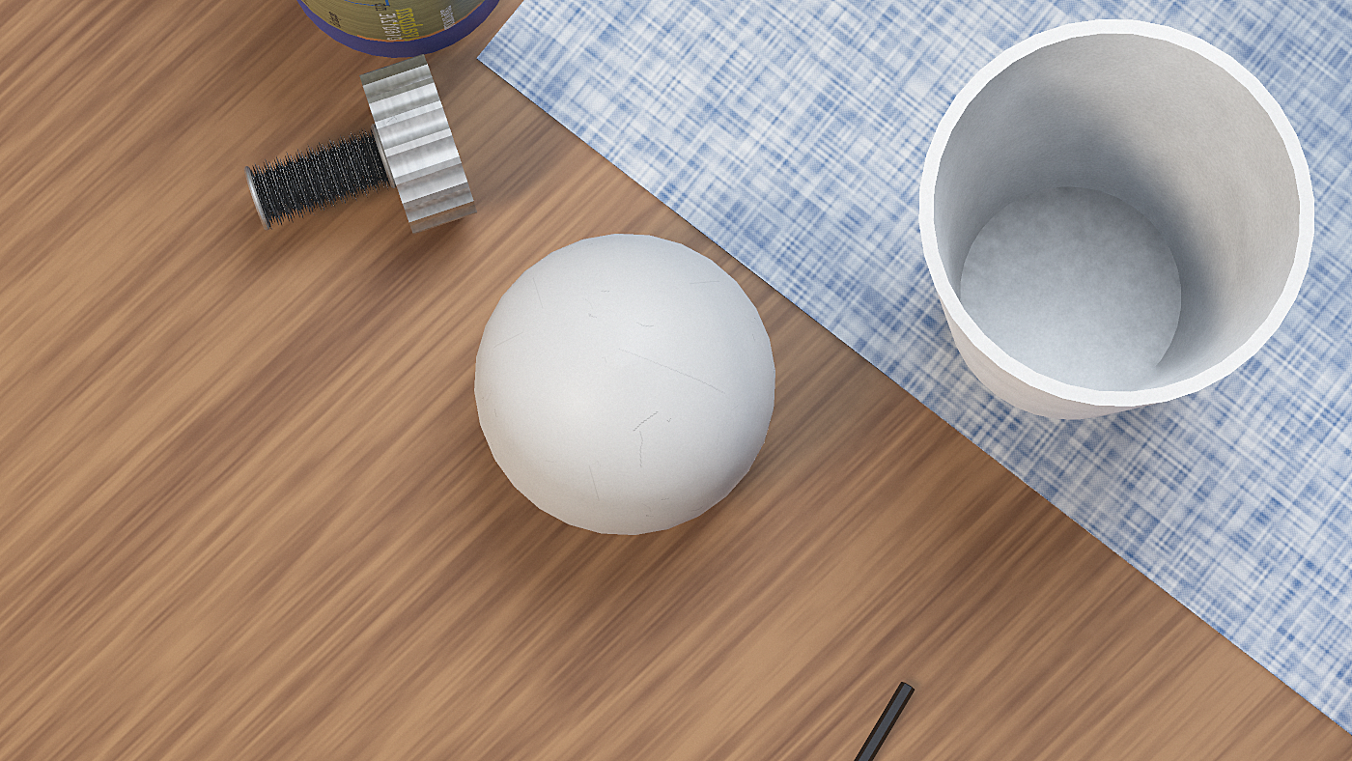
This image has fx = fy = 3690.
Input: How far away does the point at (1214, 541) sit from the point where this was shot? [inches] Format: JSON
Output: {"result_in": 33.3}
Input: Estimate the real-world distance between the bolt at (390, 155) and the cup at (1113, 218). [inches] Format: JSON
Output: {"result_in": 6.6}
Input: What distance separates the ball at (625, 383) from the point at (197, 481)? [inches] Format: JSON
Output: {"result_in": 4.7}
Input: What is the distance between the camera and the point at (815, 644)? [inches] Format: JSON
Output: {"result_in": 33.2}
